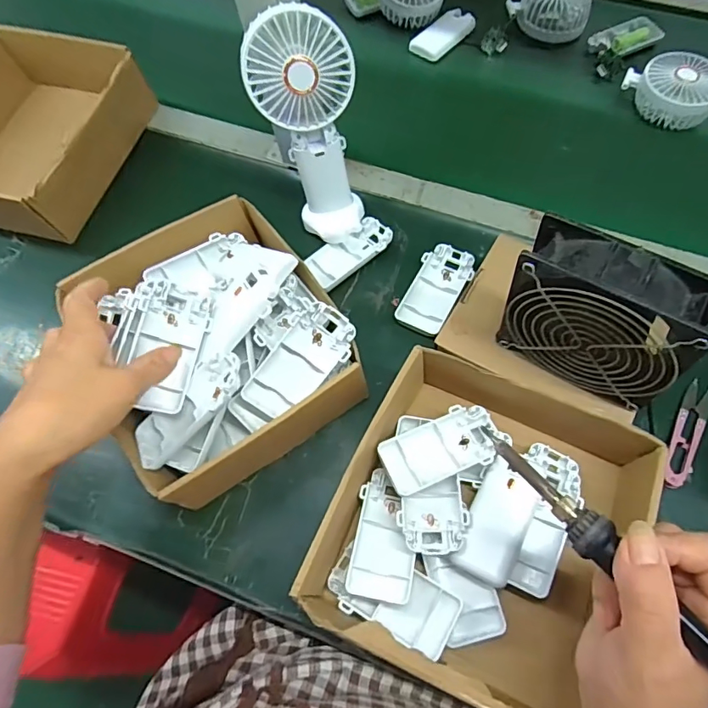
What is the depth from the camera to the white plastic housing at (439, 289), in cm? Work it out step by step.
Edge pixels: (457, 249), (414, 330)
Actual span across the line of sight: about 8.9 cm
Span in the image = sqrt((457 - 414)^2 + (330 - 249)^2) = 92 px
Focal length: about 490 px
Distance = focal length * actual span / span in the image = 490 * 8.9 / 92 = 47.4 cm
